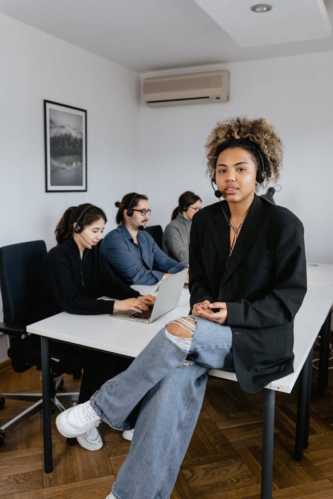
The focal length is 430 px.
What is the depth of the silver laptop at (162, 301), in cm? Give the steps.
Edge pixels: (118, 317), (187, 269)
Physical size ~ 38.9 cm
Apparent size = sqrt((187 - 118)**2 + (317 - 269)**2) = 84 px
Distance = focal length * physical size / apparent size = 430 * 38.9 / 84 = 199.1 cm
